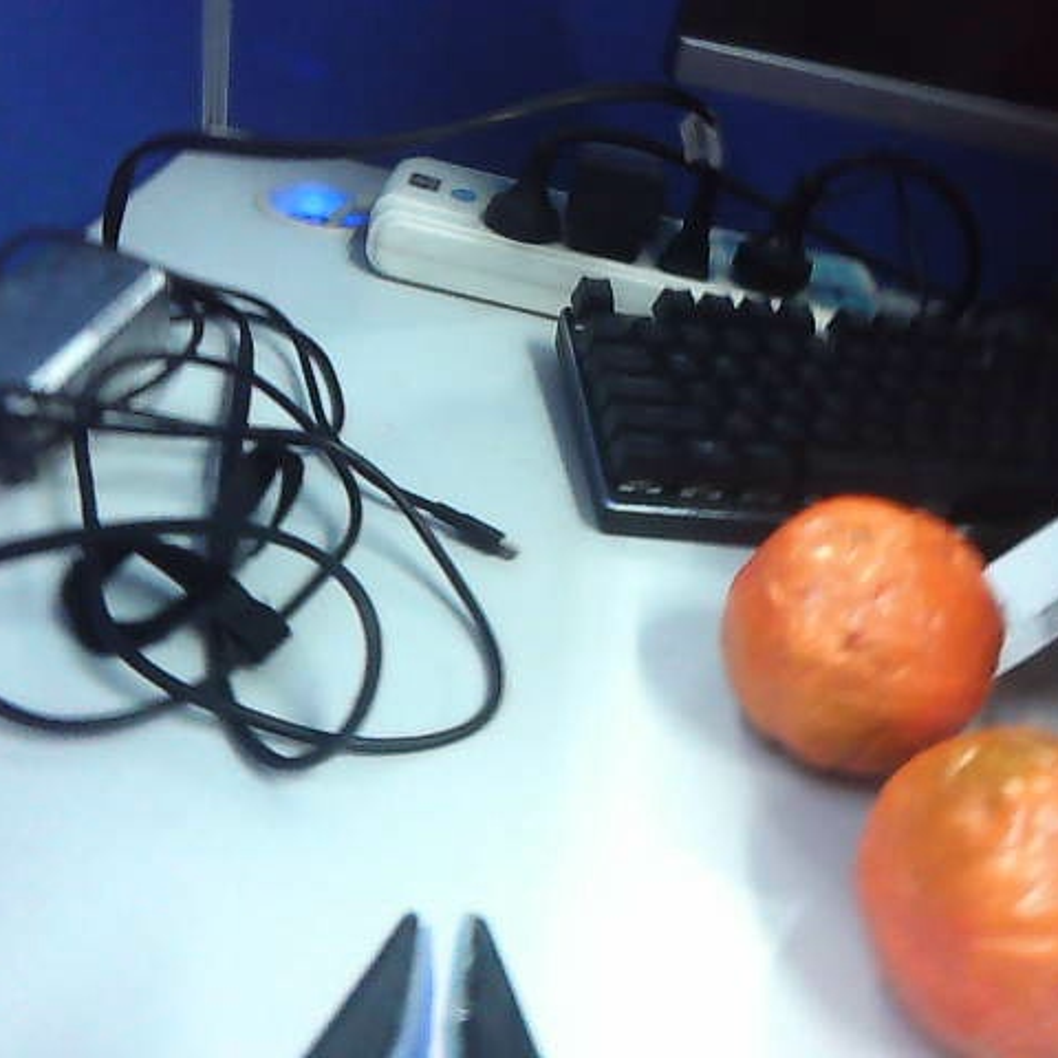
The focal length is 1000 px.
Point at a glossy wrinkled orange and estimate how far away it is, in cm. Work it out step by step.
Location: (862, 622)
Opposite edges: (765, 731), (960, 537)
Span in the image = √((960 - 765)² + (731 - 537)²) = 275 px
Physical span ≈ 7.7 cm
Distance = focal length · physical span / span in the image = 1000 · 7.7 / 275 = 28.0 cm
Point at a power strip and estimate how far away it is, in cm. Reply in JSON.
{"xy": [426, 236], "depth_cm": 49.3}
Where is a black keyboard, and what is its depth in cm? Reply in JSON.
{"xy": [726, 413], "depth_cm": 39.5}
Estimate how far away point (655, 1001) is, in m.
0.232
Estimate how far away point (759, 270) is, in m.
0.502
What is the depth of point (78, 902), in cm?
22.0
